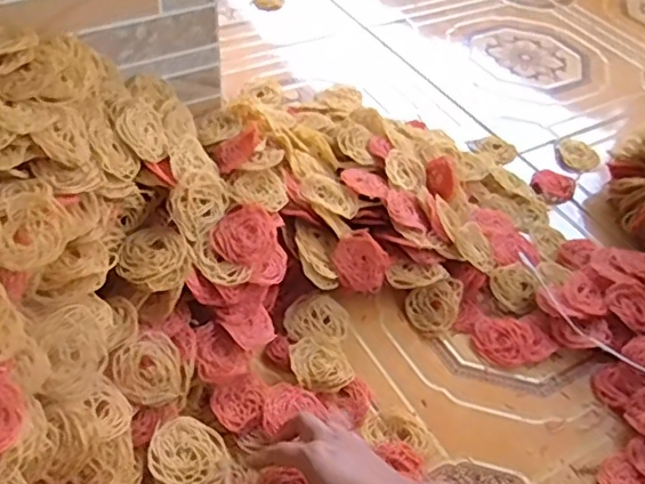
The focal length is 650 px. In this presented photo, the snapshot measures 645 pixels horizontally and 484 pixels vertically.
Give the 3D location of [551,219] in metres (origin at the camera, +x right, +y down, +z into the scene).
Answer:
(0.291, -0.028, 0.828)

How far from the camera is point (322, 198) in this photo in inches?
27.50

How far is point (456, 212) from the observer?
30.40 inches

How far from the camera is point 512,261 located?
732mm

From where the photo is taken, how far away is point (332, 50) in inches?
44.89

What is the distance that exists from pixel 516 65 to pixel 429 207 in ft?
1.66

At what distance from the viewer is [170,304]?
595mm

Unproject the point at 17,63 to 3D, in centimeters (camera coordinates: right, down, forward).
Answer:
(-24.6, -14.4, 52.8)

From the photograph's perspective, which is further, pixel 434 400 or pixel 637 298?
pixel 637 298

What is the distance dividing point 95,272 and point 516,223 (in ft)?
1.64

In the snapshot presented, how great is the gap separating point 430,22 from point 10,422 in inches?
39.44

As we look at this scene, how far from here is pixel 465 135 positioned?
0.96 metres

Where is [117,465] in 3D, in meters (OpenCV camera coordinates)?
(-0.162, 0.176, 0.515)

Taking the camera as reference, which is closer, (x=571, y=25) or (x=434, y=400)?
(x=434, y=400)

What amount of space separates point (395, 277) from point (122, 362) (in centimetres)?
29.6

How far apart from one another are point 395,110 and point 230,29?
1.209 ft

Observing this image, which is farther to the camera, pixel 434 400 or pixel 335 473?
pixel 434 400

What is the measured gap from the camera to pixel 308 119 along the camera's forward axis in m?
0.86

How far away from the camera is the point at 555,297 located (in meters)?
0.70

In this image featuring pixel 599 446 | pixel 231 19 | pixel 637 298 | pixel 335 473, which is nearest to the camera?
pixel 335 473

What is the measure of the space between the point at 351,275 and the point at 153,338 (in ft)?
0.73

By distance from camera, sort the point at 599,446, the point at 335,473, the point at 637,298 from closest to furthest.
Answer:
1. the point at 335,473
2. the point at 599,446
3. the point at 637,298

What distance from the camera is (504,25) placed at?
3.943 feet
